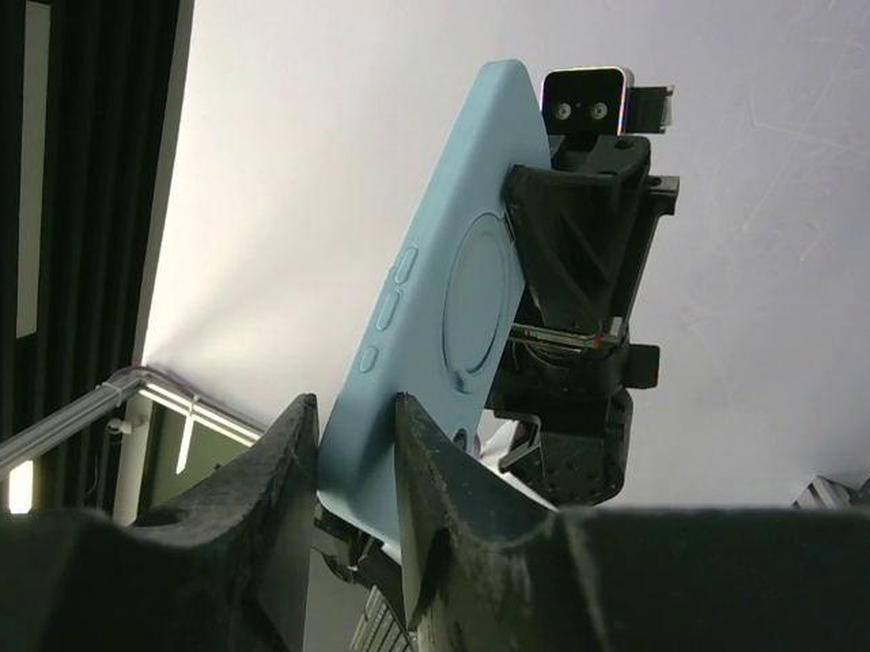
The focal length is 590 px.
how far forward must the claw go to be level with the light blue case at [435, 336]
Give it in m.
0.02 meters.

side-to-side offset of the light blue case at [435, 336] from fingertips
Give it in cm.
2 centimeters right.

